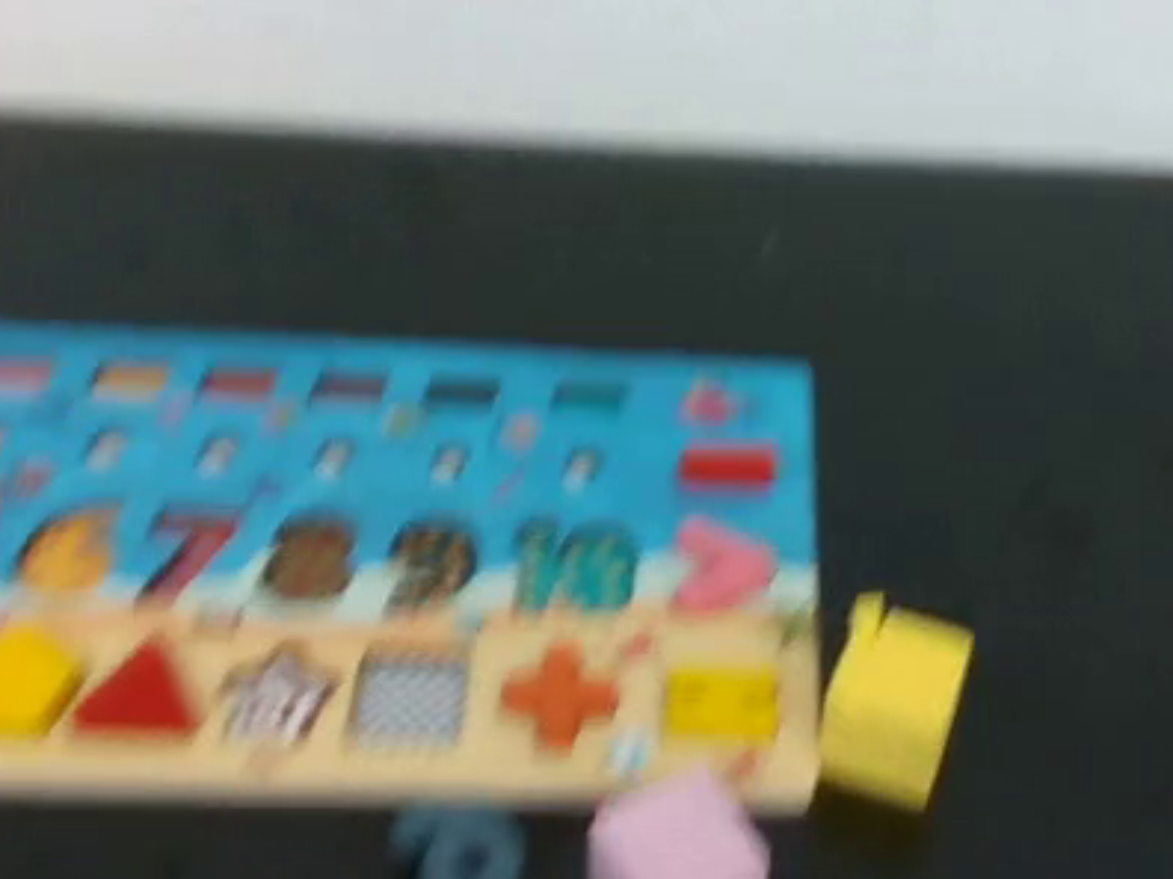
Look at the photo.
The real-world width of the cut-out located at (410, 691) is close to 1.2 inches.
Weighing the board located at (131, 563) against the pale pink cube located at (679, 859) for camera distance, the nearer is the pale pink cube.
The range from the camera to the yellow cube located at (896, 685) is 19.6 inches.
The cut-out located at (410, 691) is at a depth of 20.5 inches.
